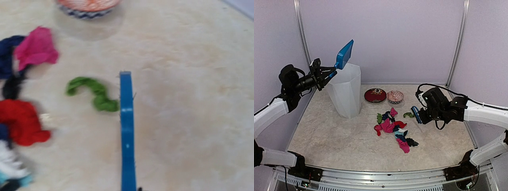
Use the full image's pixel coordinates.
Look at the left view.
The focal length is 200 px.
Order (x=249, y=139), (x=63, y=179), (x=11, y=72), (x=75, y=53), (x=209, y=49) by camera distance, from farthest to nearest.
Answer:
(x=209, y=49) → (x=249, y=139) → (x=75, y=53) → (x=11, y=72) → (x=63, y=179)

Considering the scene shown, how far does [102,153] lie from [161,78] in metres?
0.145

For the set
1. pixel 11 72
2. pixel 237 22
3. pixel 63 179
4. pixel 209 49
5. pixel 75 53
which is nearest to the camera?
pixel 63 179

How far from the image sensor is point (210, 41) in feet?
1.209

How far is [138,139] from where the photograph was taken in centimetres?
27.1

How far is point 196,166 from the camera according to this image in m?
0.278

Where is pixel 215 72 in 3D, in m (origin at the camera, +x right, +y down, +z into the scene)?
(0.163, -0.041, 0.346)

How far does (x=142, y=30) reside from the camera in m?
0.336

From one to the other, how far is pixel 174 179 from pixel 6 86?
0.259 m

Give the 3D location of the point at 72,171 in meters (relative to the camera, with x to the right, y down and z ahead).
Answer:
(-0.064, 0.094, 0.237)

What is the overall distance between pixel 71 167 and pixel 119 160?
6.2 centimetres

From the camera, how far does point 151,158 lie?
26.7 cm

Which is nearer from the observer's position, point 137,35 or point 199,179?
point 199,179

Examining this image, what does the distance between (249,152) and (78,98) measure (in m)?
0.295

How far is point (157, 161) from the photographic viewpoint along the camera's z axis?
0.876 feet

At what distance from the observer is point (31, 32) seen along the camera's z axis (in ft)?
0.812

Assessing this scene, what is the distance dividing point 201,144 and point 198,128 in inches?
0.97

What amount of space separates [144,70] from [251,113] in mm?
219

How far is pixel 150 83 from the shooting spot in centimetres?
30.5

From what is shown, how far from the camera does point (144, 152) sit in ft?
0.876

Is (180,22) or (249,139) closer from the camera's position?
(249,139)

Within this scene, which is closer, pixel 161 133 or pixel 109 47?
pixel 161 133

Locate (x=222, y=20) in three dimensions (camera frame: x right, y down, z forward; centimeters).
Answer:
(21.2, -16.3, 40.2)
